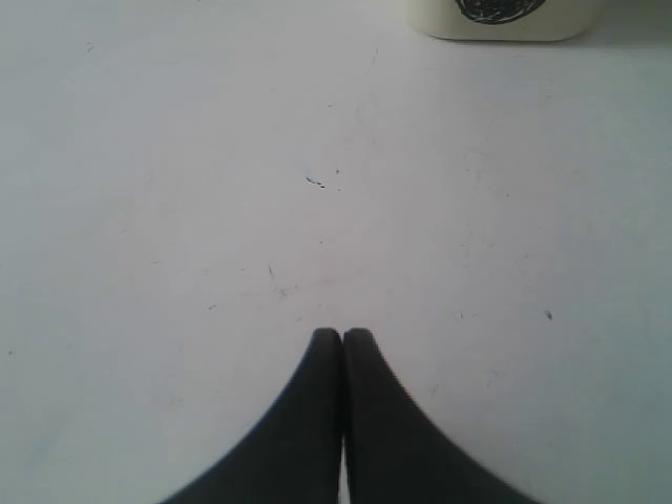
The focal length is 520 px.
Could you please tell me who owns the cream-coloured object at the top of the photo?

I'm sorry, but the photo can't show who owns it.

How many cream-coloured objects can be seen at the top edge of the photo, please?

There is one cream-coloured object at the top edge.

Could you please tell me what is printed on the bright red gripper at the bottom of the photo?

The gripper at the bottom is actually dark, nearly black, rather than bright red, and no print can be seen on it.

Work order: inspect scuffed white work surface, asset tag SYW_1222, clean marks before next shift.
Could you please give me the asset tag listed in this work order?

SYW_1222

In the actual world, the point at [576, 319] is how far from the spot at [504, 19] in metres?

0.246

